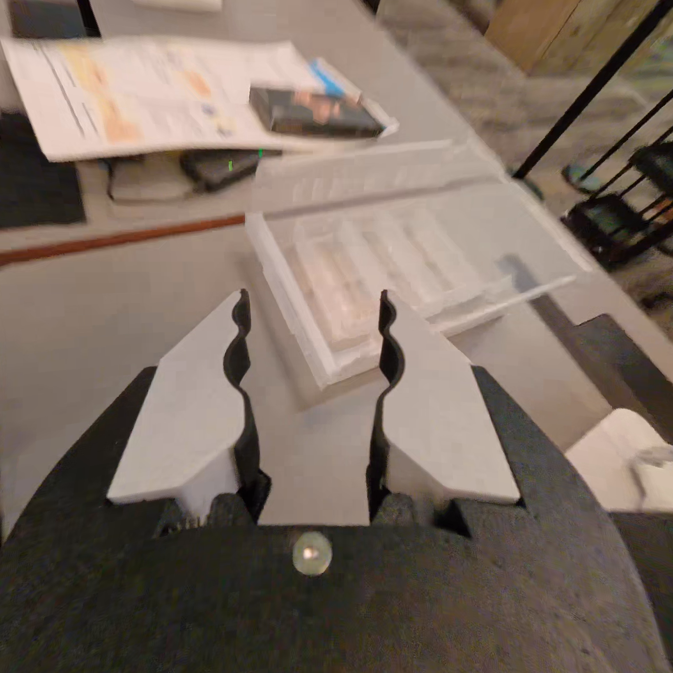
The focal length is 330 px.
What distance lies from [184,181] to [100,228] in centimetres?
11.5

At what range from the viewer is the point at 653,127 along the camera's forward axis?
2.742 metres

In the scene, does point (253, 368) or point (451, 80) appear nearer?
point (253, 368)

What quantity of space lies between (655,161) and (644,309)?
0.647 m

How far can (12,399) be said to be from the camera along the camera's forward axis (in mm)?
252

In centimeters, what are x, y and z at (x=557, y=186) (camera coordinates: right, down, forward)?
(126.6, -87.6, 196.5)

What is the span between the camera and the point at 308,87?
553mm

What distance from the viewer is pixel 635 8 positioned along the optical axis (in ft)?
8.030

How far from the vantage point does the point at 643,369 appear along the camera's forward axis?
0.459 m

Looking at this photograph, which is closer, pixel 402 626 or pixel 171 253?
pixel 402 626

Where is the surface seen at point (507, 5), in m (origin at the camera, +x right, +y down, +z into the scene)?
(1.277, -2.504, 2.476)

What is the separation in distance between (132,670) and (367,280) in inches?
15.05

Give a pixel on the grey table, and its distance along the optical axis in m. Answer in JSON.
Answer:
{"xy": [113, 335], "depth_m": 0.295}

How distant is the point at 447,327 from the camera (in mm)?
318

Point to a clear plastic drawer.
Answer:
(403, 267)

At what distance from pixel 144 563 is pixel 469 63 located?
3.355m

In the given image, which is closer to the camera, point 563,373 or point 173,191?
point 173,191

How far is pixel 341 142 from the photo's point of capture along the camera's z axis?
1.642ft

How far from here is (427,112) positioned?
617 millimetres
